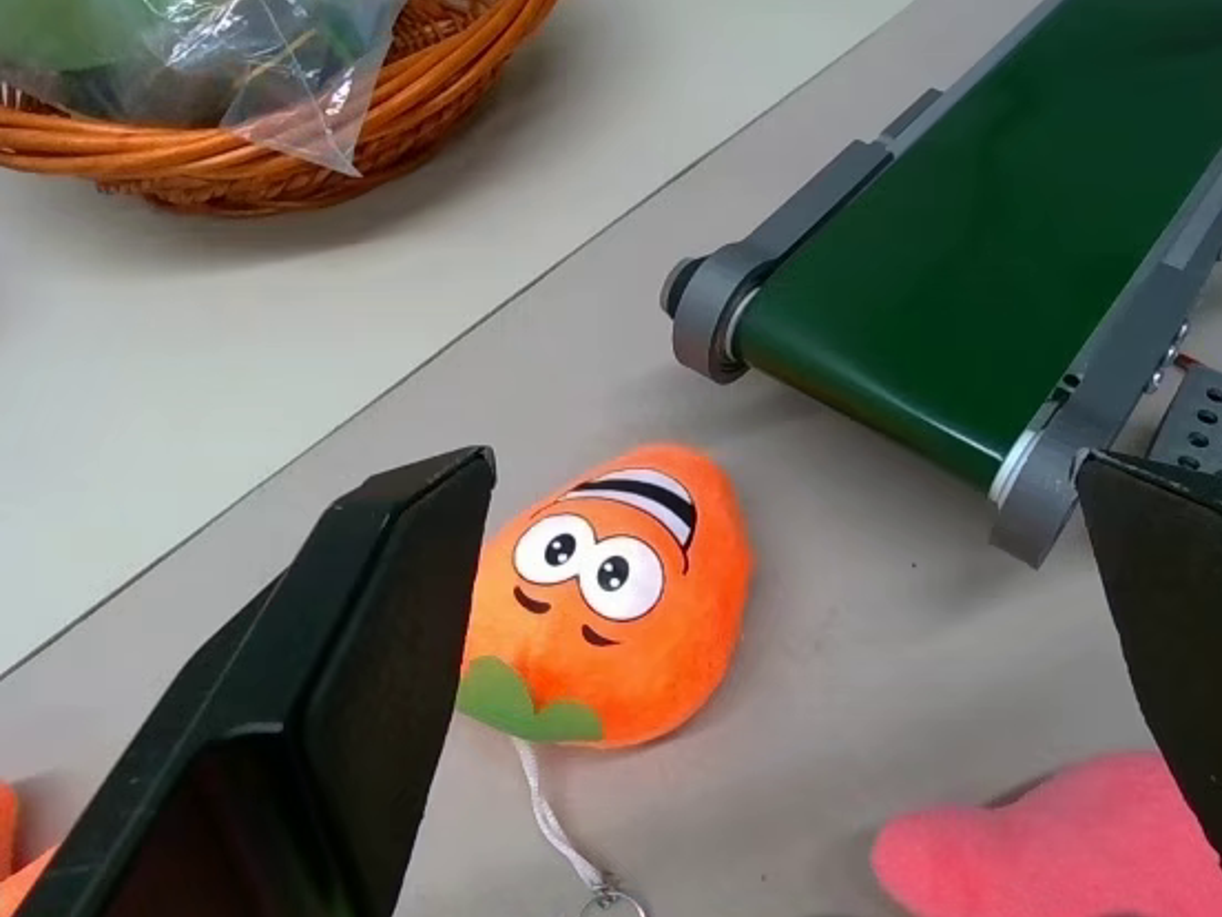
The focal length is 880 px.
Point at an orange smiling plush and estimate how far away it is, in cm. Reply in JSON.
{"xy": [612, 588], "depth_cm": 21.0}
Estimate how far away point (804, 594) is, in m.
0.251
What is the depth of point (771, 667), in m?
0.238
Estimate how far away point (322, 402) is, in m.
0.308
